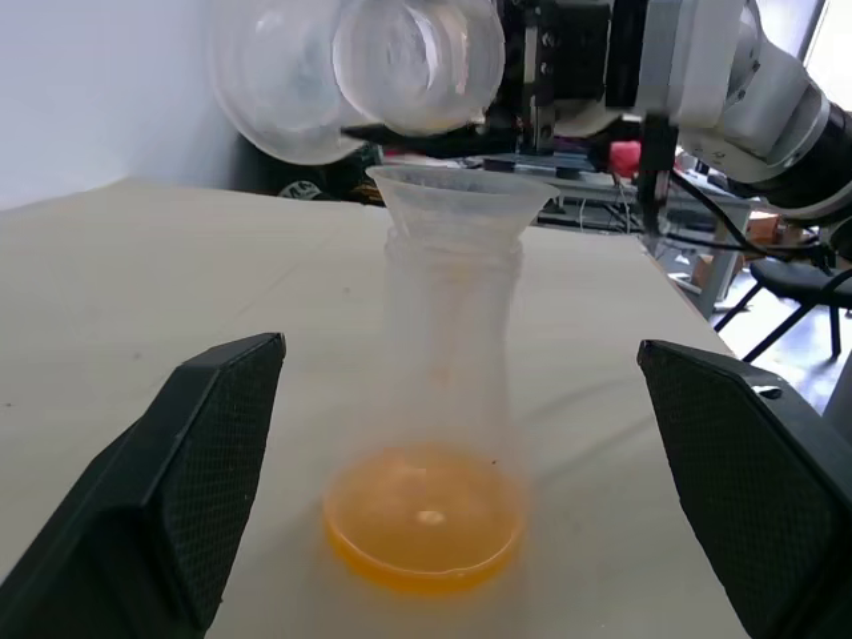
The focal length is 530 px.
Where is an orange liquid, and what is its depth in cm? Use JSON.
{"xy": [424, 518], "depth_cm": 22.6}
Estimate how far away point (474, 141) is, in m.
0.210
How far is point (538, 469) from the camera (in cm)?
26.5
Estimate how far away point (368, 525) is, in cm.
21.9
